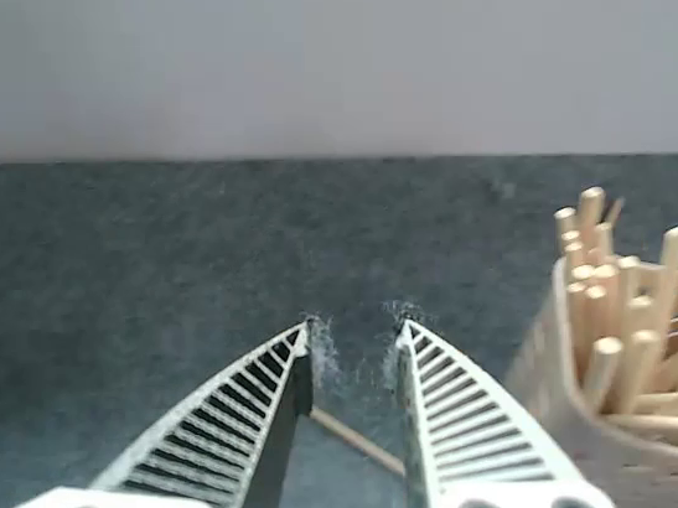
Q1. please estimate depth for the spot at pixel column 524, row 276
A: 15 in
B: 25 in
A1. A

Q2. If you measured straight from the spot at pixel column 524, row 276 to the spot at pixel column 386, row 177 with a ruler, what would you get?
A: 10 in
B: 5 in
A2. B

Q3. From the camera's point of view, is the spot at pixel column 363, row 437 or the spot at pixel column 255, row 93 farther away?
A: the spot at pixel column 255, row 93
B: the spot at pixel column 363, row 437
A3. A

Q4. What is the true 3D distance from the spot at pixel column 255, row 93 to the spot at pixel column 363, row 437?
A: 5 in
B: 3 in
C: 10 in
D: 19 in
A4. C

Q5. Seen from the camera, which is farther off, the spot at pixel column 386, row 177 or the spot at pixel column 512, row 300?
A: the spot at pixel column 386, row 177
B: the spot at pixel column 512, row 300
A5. A

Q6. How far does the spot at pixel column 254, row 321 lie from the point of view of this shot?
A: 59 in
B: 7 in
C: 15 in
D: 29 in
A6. C

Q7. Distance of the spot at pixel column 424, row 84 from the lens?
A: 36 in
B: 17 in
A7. B

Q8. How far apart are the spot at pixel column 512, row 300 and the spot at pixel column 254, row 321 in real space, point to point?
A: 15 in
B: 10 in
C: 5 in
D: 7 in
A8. D

